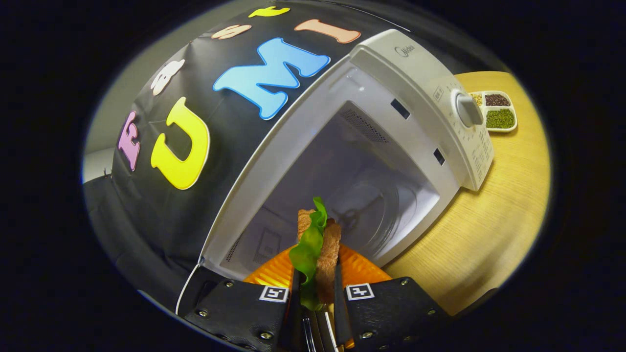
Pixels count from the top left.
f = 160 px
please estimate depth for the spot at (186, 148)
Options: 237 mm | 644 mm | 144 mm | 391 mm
391 mm
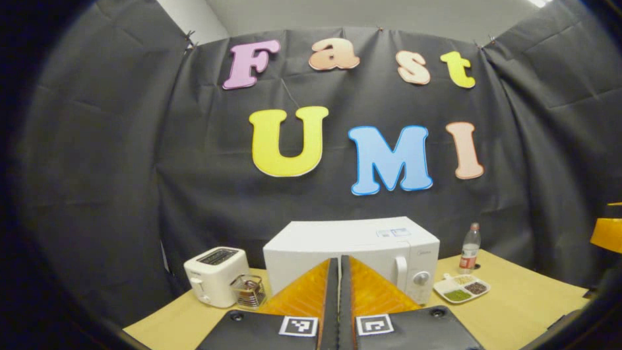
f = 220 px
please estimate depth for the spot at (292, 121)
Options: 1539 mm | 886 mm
886 mm
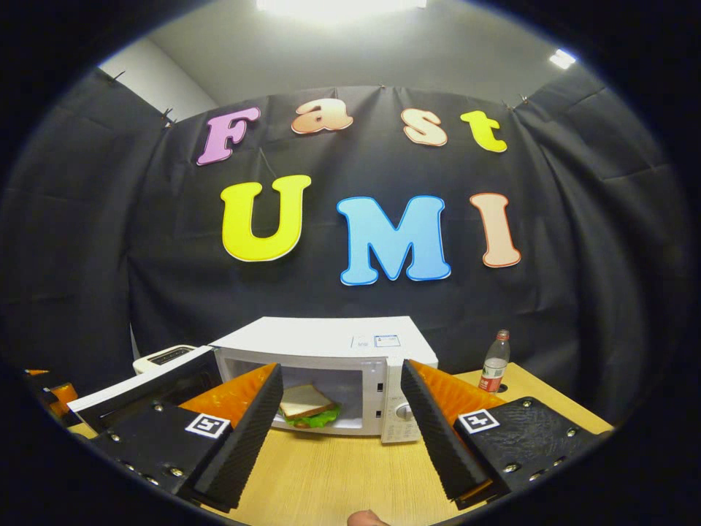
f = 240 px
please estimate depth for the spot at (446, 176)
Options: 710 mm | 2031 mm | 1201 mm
710 mm
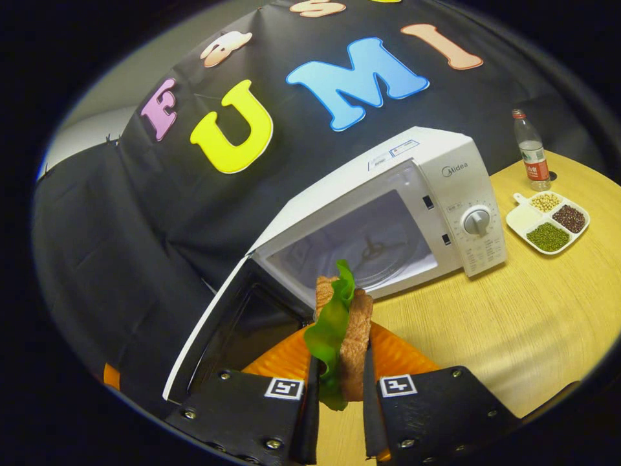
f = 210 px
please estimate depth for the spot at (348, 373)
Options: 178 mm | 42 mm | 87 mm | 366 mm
87 mm
